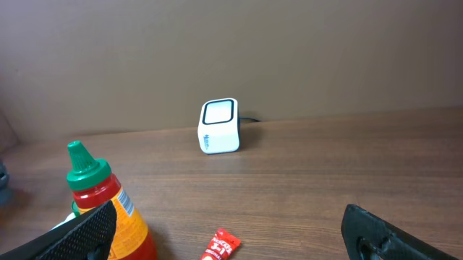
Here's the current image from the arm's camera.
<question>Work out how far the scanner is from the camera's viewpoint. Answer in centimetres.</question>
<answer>50.9 cm</answer>
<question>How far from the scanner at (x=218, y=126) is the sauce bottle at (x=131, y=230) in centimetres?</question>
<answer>29.1 cm</answer>
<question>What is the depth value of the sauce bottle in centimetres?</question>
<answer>25.6 cm</answer>
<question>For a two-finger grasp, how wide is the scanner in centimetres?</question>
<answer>9.3 cm</answer>
